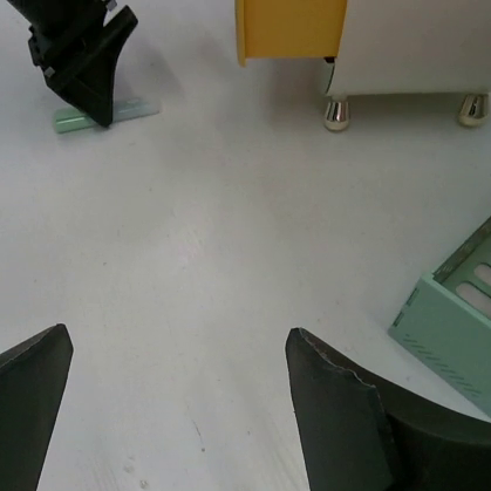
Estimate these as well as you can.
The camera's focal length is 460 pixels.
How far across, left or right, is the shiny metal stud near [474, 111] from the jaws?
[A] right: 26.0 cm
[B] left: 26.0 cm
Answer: [A] right: 26.0 cm
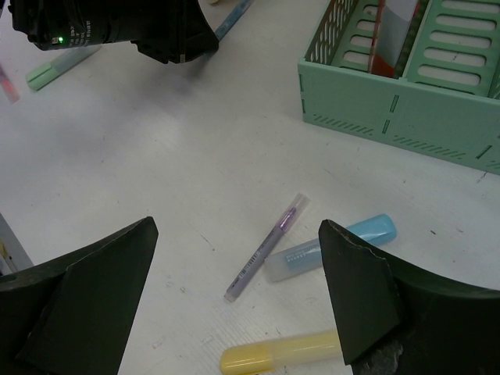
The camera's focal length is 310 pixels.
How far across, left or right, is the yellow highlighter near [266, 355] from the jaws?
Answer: Right: 2.0 cm
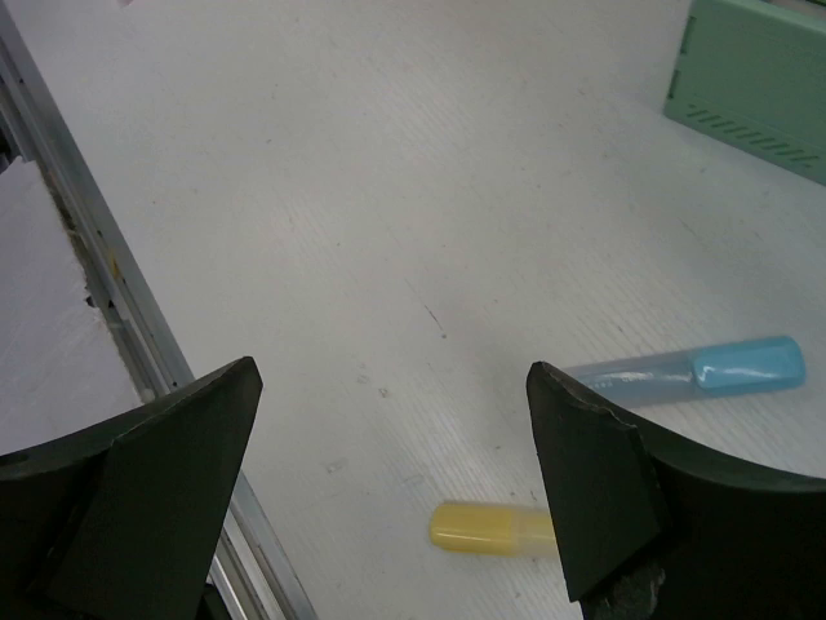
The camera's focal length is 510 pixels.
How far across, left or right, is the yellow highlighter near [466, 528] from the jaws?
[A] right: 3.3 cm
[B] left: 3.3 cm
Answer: [A] right: 3.3 cm
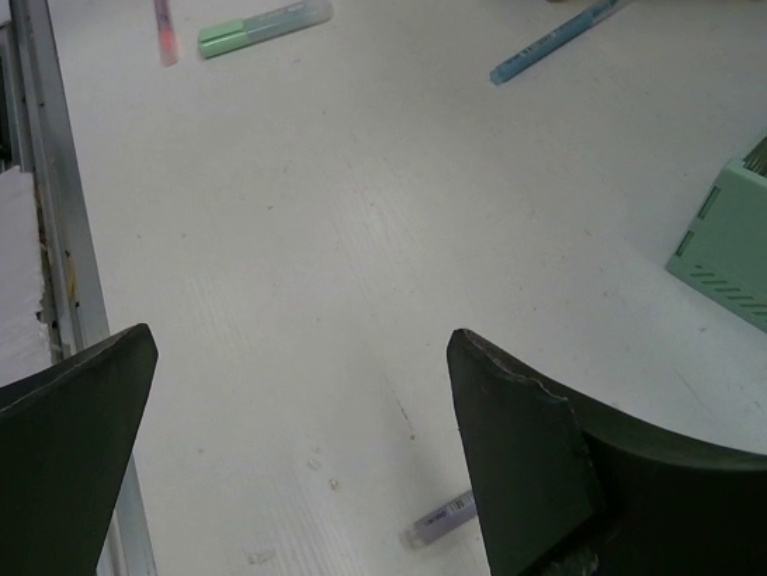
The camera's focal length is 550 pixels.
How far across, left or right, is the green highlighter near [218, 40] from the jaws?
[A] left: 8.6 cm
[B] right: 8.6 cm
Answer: [A] left: 8.6 cm
